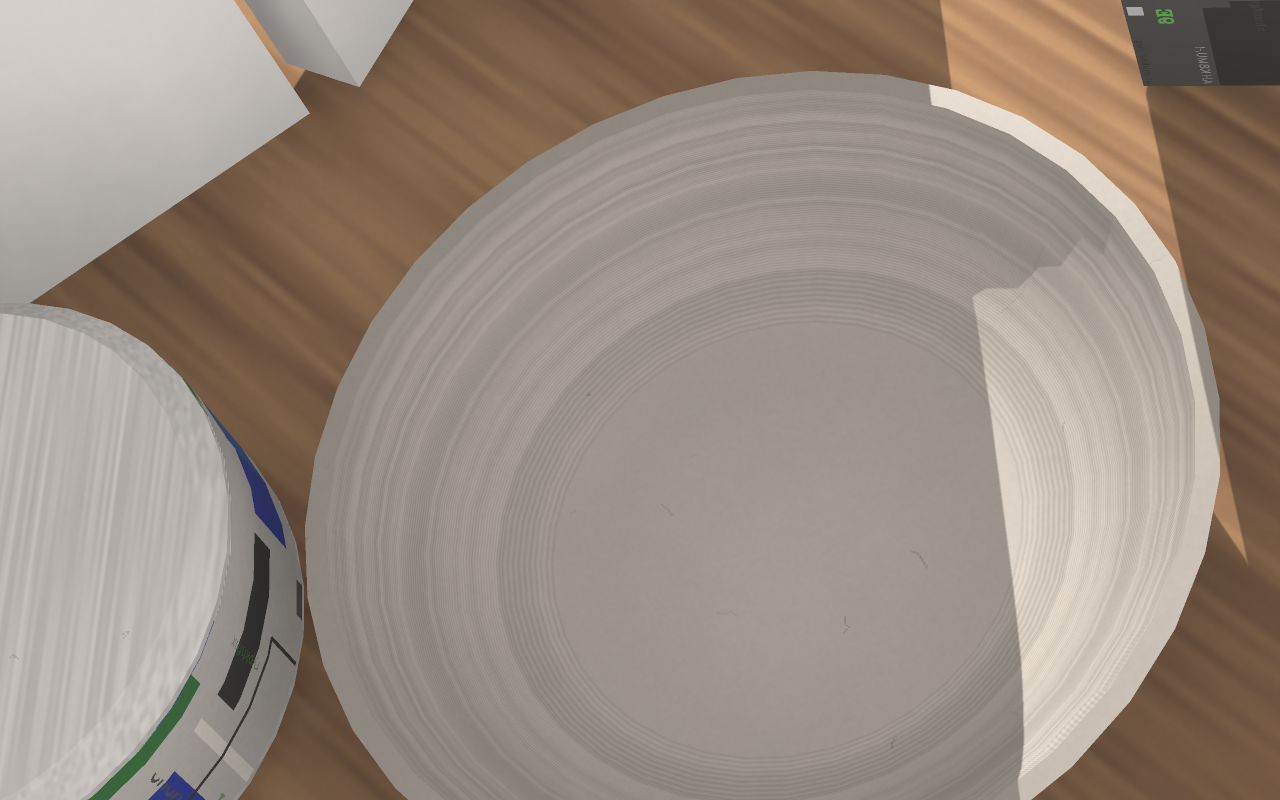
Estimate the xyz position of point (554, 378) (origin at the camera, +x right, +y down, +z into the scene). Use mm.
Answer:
(-12, -3, 440)

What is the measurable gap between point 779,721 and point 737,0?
0.389ft

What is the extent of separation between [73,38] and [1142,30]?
0.489 ft

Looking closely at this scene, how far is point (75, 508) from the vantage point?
418 millimetres

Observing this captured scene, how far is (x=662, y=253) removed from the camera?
44.1 cm

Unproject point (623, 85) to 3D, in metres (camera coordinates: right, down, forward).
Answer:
(-0.002, -0.047, 0.470)

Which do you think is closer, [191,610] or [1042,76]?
[191,610]

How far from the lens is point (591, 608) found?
425 mm

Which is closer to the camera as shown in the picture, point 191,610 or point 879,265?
point 191,610

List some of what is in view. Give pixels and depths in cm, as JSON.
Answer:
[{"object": "bowl", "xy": [767, 461], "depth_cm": 42.8}]

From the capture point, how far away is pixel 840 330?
434 millimetres

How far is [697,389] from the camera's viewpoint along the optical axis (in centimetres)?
43.6

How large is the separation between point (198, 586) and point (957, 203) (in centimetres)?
11.3

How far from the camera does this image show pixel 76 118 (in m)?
0.460

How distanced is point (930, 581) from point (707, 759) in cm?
3.7

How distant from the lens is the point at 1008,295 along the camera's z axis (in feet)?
1.390

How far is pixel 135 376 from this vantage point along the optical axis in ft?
1.396
